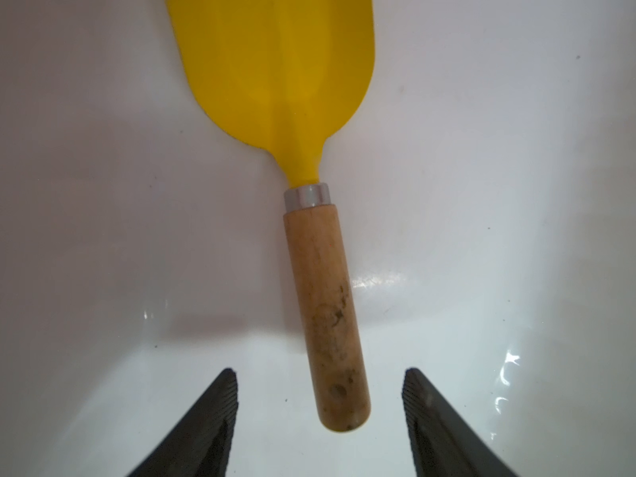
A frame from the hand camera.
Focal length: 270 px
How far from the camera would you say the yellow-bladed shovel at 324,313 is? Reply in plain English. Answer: Maybe 3.9 inches.
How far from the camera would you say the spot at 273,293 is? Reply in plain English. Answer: Maybe 4.8 inches.
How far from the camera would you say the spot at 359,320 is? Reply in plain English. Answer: Maybe 5.3 inches.
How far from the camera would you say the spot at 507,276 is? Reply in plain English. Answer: Maybe 5.6 inches.
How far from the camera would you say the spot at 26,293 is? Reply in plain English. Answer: Maybe 4.2 inches.
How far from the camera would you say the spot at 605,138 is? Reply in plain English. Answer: Maybe 5.0 inches.
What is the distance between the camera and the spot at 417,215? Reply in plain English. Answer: Its depth is about 5.0 inches.
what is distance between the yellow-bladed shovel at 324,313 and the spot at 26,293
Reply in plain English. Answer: ~4.7 inches
